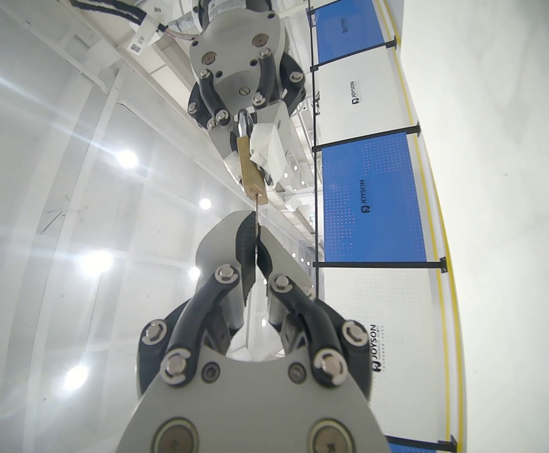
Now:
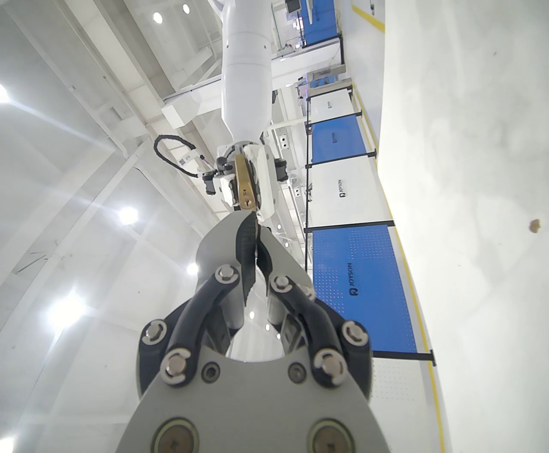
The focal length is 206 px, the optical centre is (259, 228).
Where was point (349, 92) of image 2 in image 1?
out of view
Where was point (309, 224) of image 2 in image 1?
[318, 142]
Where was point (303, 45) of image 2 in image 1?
out of view
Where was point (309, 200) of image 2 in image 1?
[316, 112]
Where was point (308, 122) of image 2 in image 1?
[310, 8]
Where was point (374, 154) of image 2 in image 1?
[393, 44]
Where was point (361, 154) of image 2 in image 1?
[377, 45]
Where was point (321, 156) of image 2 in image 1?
[329, 52]
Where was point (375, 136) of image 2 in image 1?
[395, 21]
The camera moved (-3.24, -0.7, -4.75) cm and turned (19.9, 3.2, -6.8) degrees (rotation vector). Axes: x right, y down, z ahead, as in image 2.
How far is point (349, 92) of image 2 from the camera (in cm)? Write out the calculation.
Same point in image 1: out of view, so can't triangulate
Depth by eye ≈ 458.9 cm
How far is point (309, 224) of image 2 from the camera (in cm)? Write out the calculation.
Same point in image 1: (318, 142)
Lens distortion: small
Without the rotation = (318, 142) rotated by (-19.9, -3.2, 6.8) degrees = (307, 225)
Parallax in x = 307 − 309 = -2 px, too small to triangulate
Depth by eye ≈ 285.8 cm
